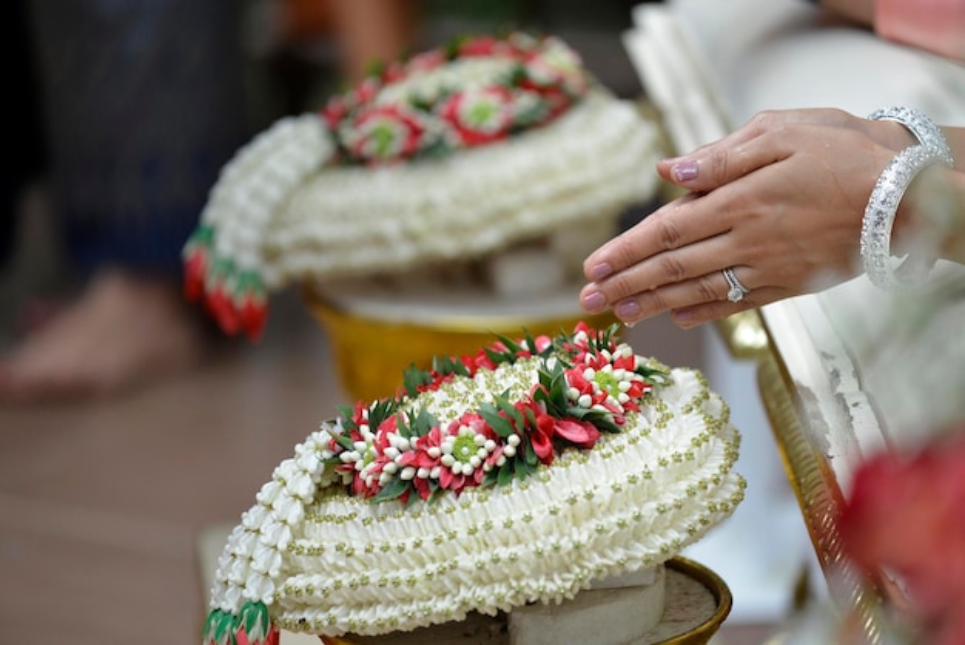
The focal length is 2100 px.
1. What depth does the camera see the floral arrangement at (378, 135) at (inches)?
52.9 inches
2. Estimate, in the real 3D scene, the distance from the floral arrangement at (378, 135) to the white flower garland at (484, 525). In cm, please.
55.3 centimeters
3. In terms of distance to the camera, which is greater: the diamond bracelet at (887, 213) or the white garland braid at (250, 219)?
the white garland braid
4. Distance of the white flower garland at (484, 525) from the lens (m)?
0.833 meters
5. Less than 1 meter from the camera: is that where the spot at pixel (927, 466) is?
yep
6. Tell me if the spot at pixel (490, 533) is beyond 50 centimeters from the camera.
yep
